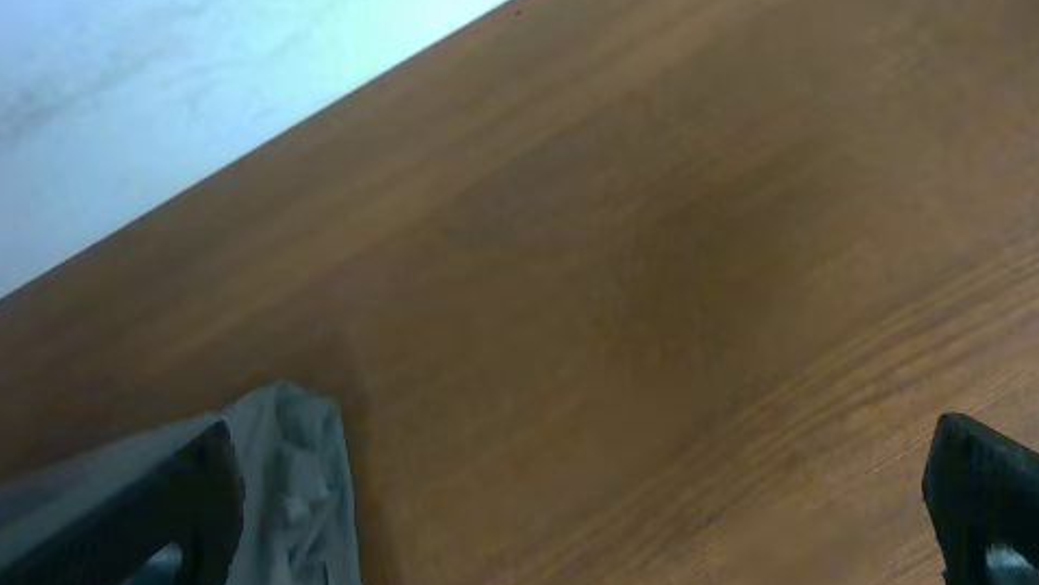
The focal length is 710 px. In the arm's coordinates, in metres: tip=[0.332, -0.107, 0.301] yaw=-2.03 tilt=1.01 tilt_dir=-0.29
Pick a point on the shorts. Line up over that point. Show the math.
Shorts: at (294, 468)
Spot straight below the gripper: (747, 575)
Offset right in the image: about -0.244 m
Offset up in the image: about 0.053 m
Image right, in the arm's axes = (cos(yaw), sin(yaw)) = (cos(-2.03), sin(-2.03)) = (-0.443, -0.896)
Image up, in the arm's axes = (-sin(yaw), cos(yaw)) = (0.896, -0.443)
Move = offset right * image right + offset up * image up = -0.244 * (-0.443, -0.896) + 0.053 * (0.896, -0.443) = (0.156, 0.195) m
New position = tip + move = (0.332, -0.107) + (0.156, 0.195) = (0.488, 0.088) m
Distance to move = sqrt(0.156^2 + 0.195^2) = 0.250 m
Lined up already (within 0.02 m)? 0.250 >= 0.02, so no
